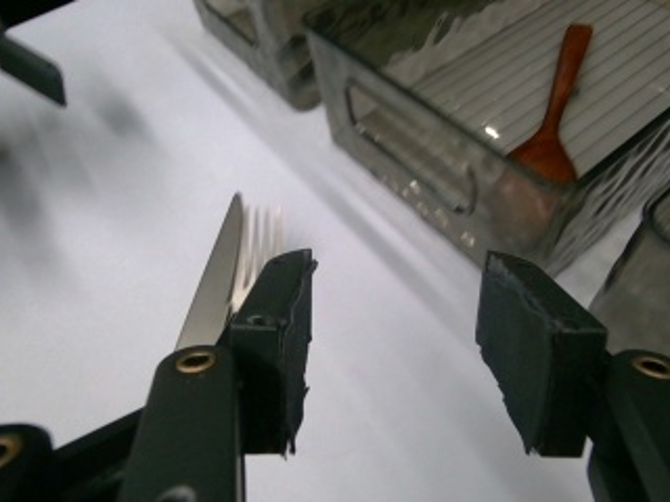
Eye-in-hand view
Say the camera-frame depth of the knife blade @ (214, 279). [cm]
23.2
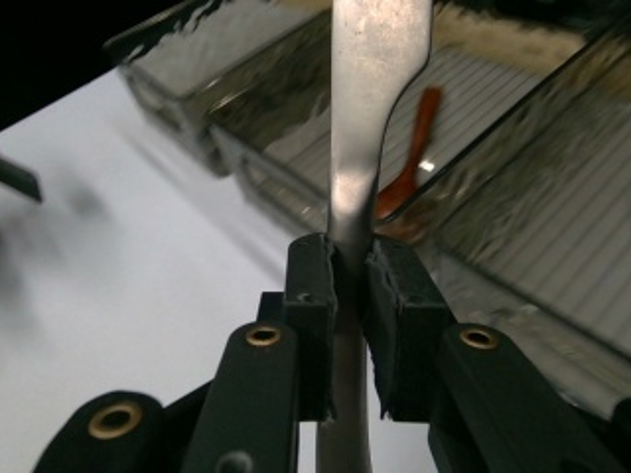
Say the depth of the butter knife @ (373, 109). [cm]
8.9
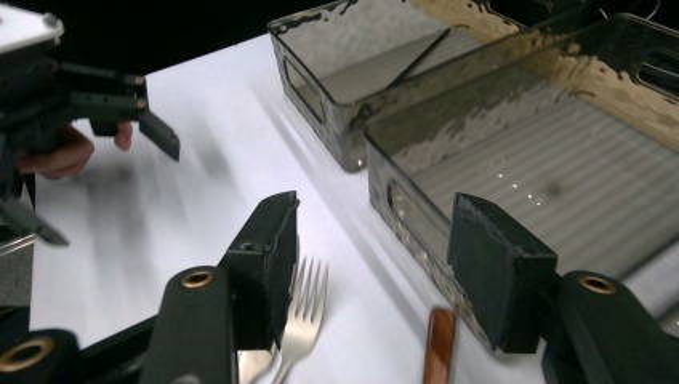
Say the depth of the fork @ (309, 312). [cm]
23.1
